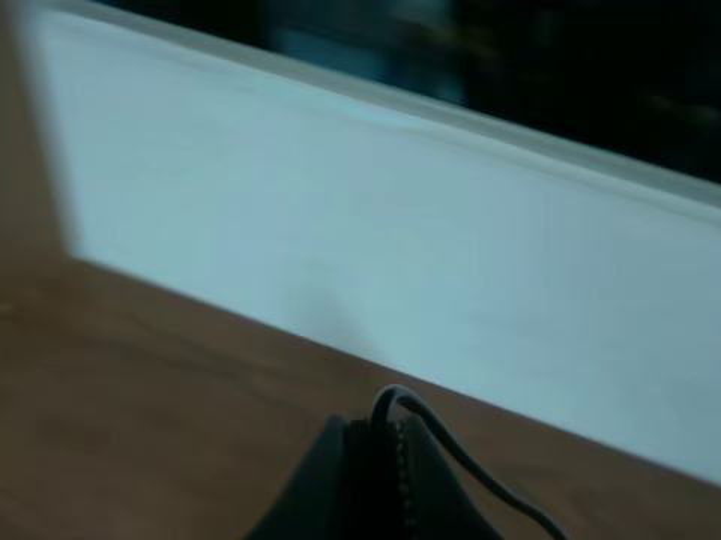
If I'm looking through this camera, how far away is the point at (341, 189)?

about 0.58 meters

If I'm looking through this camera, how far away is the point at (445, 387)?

about 0.71 meters

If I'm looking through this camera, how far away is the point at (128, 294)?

about 0.75 meters

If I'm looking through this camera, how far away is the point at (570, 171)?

about 0.49 meters

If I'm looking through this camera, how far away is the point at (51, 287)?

about 0.74 meters

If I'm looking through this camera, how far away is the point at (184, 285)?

about 0.76 meters

